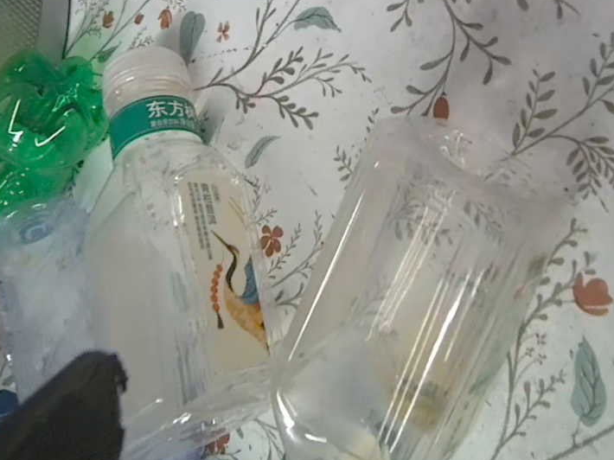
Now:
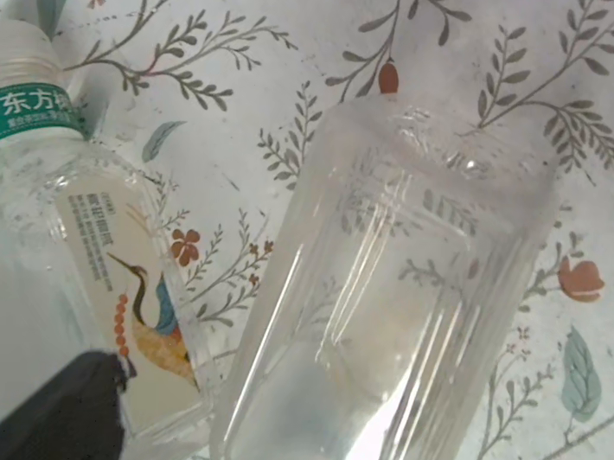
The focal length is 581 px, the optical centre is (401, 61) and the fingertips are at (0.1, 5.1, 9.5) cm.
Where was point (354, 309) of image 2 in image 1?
[398, 304]
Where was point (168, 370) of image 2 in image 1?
[247, 331]
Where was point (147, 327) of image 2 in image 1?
[235, 294]
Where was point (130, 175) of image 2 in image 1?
[234, 177]
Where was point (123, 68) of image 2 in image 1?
[237, 91]
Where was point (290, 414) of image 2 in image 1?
[340, 390]
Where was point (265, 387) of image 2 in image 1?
[318, 365]
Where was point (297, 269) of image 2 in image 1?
[342, 256]
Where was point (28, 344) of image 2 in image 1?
[146, 302]
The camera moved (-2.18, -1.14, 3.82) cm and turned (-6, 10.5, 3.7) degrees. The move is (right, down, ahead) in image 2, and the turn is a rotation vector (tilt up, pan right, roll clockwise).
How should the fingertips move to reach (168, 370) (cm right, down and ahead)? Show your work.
In image 1: (247, 331)
Lens distortion: small
Corrected for the turn = (247, 331) rotated by (6, -10.5, -3.7) degrees = (152, 288)
Parallax in y = 288 − 370 = -82 px
Pixels from centre = 288 − 61 = 227 px
Depth = (focal length × move down − pixels from centre × move ahead) ÷ parallax = (581 × (-1.14) − 227 × 3.82) ÷ (-82) = (-662.34 − 867.14) ÷ (-82) = -1529.48 ÷ (-82) = 18.7 cm
Right of the camera ≈ -7.5 cm
Down from the camera ≈ 9.3 cm
From the fingertips = (right, down, depth) − fingertips = (-7.5, 9.3, 18.7) − (0.1, 5.1, 9.5) = (-7.6, 4.2, 9.2) cm
Between the fingers? no
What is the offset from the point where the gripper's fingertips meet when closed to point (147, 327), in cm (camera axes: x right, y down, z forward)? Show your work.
In image 1: (235, 294)
Lens distortion: small
Corrected for the turn = (235, 294) rotated by (6, -10.5, -3.7) degrees = (136, 253)
Parallax in y = 253 − 327 = -74 px
Pixels from centre = 253 − 61 = 192 px
Depth = (focal length × move down − pixels from centre × move ahead) ÷ parallax = (581 × (-1.14) − 192 × 3.82) ÷ (-74) = (-662.34 − 733.44) ÷ (-74) = -1395.78 ÷ (-74) = 18.9 cm
Right of the camera ≈ -8.3 cm
Down from the camera ≈ 8.1 cm
From the fingertips = (right, down, depth) − fingertips = (-8.3, 8.1, 18.9) − (0.1, 5.1, 9.5) = (-8.4, 3.0, 9.4) cm
Between the fingers? no
